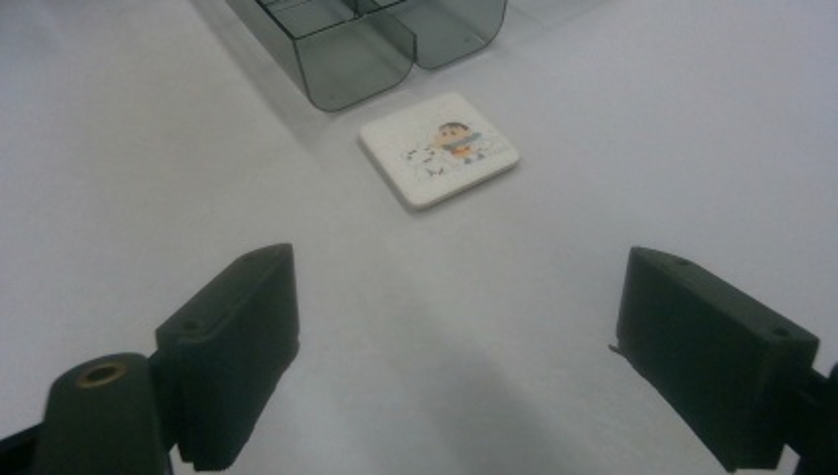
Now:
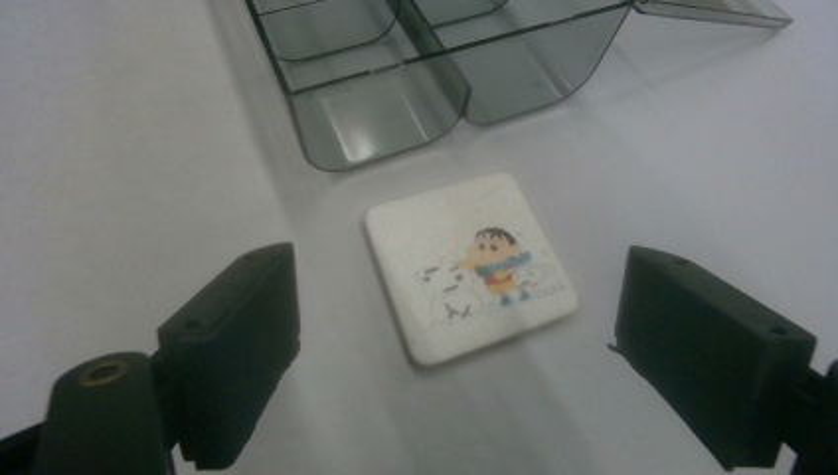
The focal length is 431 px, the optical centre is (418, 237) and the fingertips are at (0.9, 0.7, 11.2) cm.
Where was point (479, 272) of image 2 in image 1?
[445, 148]
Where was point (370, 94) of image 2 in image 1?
[345, 42]
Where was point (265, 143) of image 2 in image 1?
[275, 108]
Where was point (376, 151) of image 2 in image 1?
[357, 93]
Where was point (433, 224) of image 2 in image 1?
[407, 127]
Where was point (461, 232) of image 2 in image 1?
[428, 128]
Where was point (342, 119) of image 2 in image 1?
[331, 64]
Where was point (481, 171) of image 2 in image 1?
[435, 97]
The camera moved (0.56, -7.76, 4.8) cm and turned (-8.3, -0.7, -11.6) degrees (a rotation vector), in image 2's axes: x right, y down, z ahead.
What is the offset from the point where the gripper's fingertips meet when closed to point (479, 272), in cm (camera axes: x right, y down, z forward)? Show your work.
Same point in image 1: (445, 148)
Lens distortion: small
With the camera's turn undone = (445, 148) rotated by (8.3, 0.7, 11.6) degrees = (476, 89)
Disparity in y = 89 - 272 = -183 px
Pixels from centre = 89 - 237 = -148 px
Depth = (focal length * move down - pixels from centre * move ahead) / disparity = (431 * (-7.76) - (-148) * 4.8) / (-183) = (-3344.56 - (-710.4)) / (-183) = -2634.16 / (-183) = 14.4 cm
Right of the camera = (x - centre x) * depth / focal length = (479 - 418) * 14.4 / 431 = 2.0 cm
Down from the camera = (y - centre y) * depth / focal length = (272 - 237) * 14.4 / 431 = 1.2 cm
From the fingertips = (right, down, depth) - fingertips = (2.0, 1.2, 14.4) - (0.9, 0.7, 11.2) = (1.1, 0.5, 3.2) cm
Is that point where the fingertips would close? no
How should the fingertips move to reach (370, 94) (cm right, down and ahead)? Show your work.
Same point in image 1: (345, 42)
Lens distortion: small
With the camera's turn undone = (345, 42) rotated by (8.3, 0.7, 11.6) degrees = (395, -50)
Disparity in y = -50 - 94 = -144 px
Pixels from centre = -50 - 237 = -287 px
Depth = (focal length * move down - pixels from centre * move ahead) / disparity = (431 * (-7.76) - (-287) * 4.8) / (-144) = (-3344.56 - (-1377.6)) / (-144) = -1966.96 / (-144) = 13.7 cm
Right of the camera = (x - centre x) * depth / focal length = (370 - 418) * 13.7 / 431 = -1.5 cm
Down from the camera = (y - centre y) * depth / focal length = (94 - 237) * 13.7 / 431 = -4.5 cm
From the fingertips = (right, down, depth) - fingertips = (-1.5, -4.5, 13.7) - (0.9, 0.7, 11.2) = (-2.4, -5.2, 2.5) cm
Is that point where the fingertips would close? no
